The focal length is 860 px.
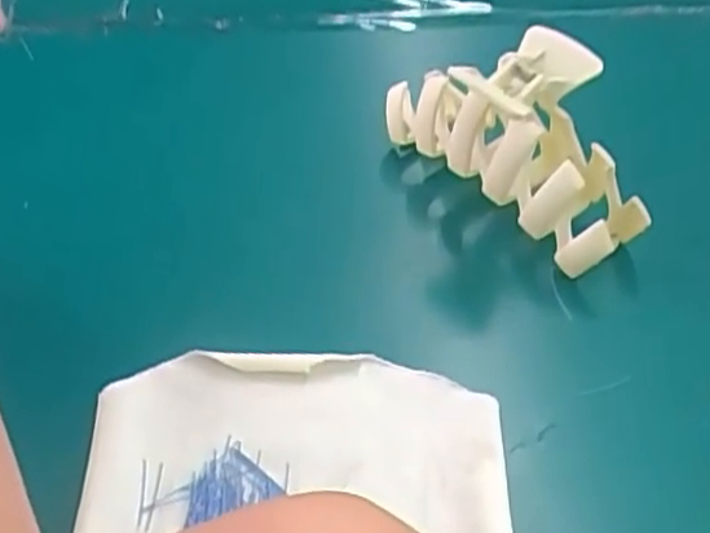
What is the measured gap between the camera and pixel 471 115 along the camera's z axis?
31.5 cm

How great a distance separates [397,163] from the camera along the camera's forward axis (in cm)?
35.5

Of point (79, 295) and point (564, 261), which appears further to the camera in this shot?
point (79, 295)

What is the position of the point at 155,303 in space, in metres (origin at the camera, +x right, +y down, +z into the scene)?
(-0.192, 0.036, 0.829)

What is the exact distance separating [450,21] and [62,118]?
0.420m

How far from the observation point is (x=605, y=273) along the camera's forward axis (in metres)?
0.307

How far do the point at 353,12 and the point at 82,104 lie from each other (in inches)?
13.63

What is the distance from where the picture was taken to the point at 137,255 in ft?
2.636

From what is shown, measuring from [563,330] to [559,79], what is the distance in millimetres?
91

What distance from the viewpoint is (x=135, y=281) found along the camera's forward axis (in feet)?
2.694

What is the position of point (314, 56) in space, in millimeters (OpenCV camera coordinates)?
(-22, -115, 471)

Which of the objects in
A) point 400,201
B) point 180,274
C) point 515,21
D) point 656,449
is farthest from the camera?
point 180,274

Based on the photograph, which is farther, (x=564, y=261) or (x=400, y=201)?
(x=400, y=201)

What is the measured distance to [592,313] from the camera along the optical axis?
12.24 inches

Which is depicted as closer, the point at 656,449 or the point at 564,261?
the point at 564,261

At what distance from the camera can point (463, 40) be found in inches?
17.26

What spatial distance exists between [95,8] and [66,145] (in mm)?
195

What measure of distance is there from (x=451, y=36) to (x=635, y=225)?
0.169 metres

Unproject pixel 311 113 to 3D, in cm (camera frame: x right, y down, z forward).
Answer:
(-2.9, -10.1, 56.6)

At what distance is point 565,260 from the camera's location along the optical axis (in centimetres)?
29.7

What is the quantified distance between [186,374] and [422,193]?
0.132 metres

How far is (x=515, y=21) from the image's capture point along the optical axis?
437 millimetres

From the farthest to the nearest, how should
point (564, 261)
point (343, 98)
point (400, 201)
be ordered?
point (343, 98) > point (400, 201) > point (564, 261)
